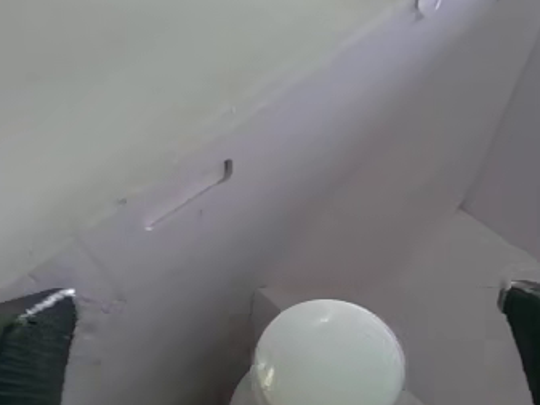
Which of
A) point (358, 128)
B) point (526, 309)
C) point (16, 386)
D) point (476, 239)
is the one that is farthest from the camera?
point (476, 239)

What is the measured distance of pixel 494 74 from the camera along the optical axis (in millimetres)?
191

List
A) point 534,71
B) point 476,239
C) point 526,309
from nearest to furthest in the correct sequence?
point 526,309
point 534,71
point 476,239

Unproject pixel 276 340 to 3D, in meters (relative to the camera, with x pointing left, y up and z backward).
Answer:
(-0.001, -0.023, -0.103)

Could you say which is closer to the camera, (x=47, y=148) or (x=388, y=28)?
(x=47, y=148)

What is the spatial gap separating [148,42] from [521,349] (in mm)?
97

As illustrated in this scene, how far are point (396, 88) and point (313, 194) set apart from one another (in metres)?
0.032

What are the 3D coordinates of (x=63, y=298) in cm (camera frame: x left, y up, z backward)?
(3.5, -1.6, -10.3)

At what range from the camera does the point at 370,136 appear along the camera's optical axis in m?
0.158

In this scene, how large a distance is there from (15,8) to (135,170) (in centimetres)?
6.5

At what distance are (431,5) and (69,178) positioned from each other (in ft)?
0.291

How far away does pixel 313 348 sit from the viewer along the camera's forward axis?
0.332ft

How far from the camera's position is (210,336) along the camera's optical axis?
15.5 centimetres

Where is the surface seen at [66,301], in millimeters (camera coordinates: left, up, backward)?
(35, -17, -104)

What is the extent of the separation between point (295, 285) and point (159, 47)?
0.242 ft

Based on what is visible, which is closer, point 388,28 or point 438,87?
point 388,28

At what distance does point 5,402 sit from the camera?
6.9 cm

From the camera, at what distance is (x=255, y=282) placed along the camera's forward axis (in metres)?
0.156

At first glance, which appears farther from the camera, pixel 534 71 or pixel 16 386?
pixel 534 71

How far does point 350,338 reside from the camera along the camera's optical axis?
10.2cm

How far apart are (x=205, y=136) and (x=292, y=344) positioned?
1.62 inches

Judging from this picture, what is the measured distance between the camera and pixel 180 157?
113 millimetres

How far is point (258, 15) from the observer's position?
0.489ft
